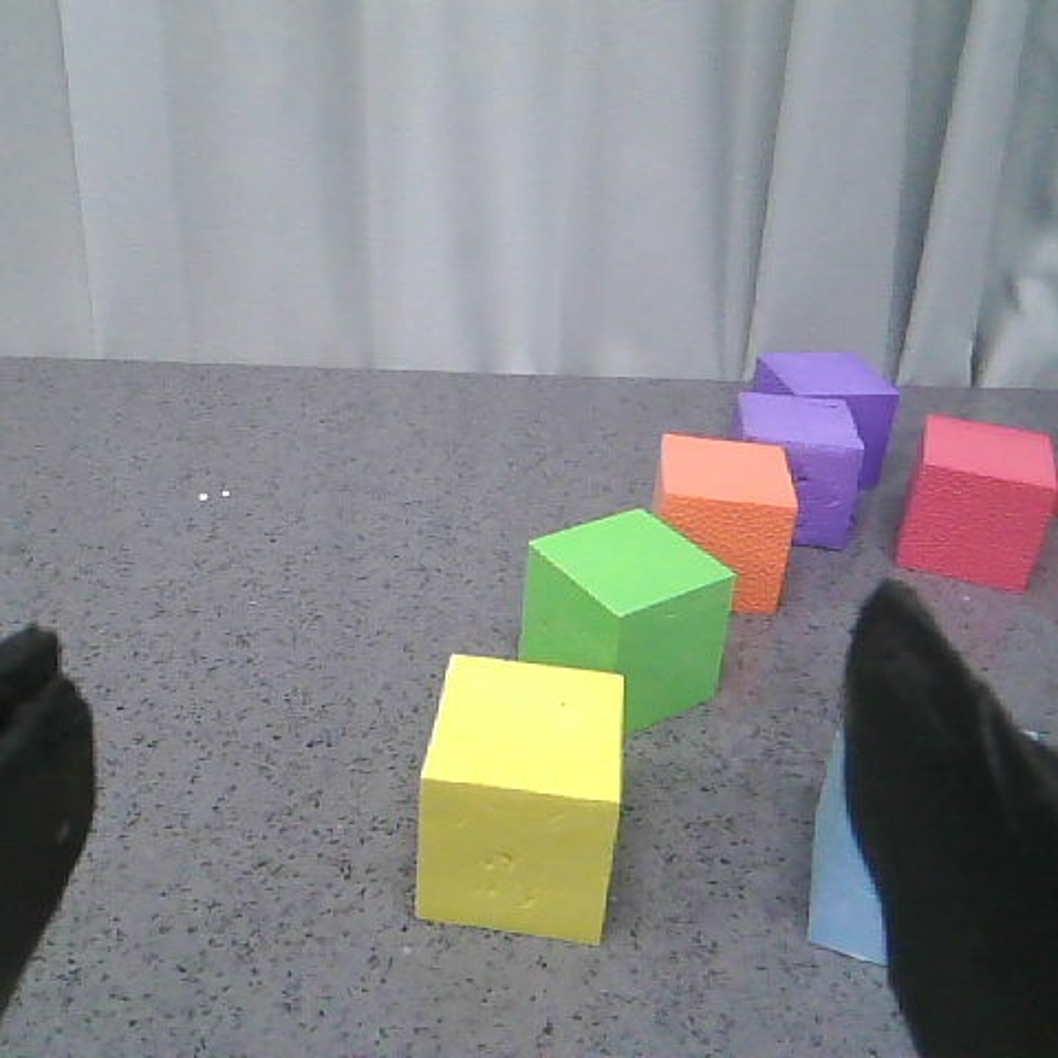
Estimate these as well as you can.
[request] Which has the larger distance to the camera, the yellow cube seen at (521, 776) or the big orange cube seen at (726, 494)?
[reply] the big orange cube
[request] Camera distance of the purple cube seen at (838, 375)? In inches, please. Round it.
[reply] around 24 in
[request] Grasp planning: width of the yellow cube seen at (521, 776)? In inches, please. Round it.
[reply] around 2 in
